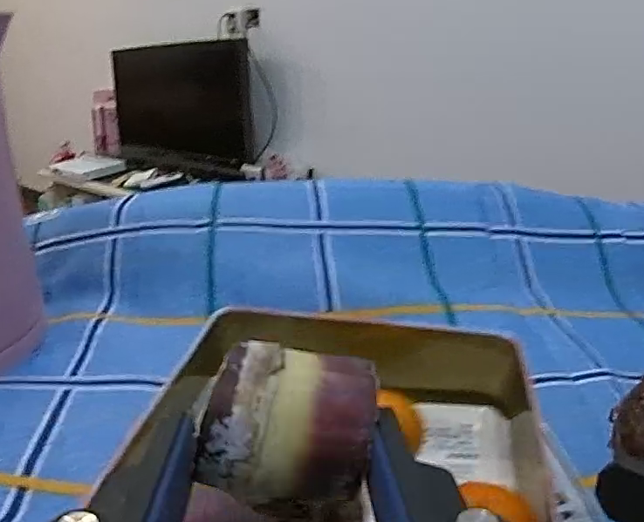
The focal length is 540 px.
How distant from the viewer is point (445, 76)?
1.42 m

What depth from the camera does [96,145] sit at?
2347 millimetres

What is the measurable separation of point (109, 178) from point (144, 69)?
1.540 ft

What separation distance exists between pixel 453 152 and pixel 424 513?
149.3 cm

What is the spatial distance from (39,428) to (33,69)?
3.23 meters

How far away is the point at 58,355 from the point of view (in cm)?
29.5

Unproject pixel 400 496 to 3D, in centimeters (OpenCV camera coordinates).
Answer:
(1.4, 4.0, 8.5)

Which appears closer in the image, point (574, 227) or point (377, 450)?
point (377, 450)

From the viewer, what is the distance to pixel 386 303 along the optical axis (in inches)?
13.75

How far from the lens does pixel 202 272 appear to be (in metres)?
0.36

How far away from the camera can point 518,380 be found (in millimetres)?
224

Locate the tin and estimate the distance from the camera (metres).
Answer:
(503, 355), 0.240 metres

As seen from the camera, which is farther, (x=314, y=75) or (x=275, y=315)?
(x=314, y=75)

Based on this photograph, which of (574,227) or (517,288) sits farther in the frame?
(574,227)

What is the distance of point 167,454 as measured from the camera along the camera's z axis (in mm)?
94

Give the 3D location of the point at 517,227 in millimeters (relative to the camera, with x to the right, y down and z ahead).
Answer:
(157, -27, 406)

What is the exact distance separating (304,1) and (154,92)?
712mm

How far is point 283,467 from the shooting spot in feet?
0.34
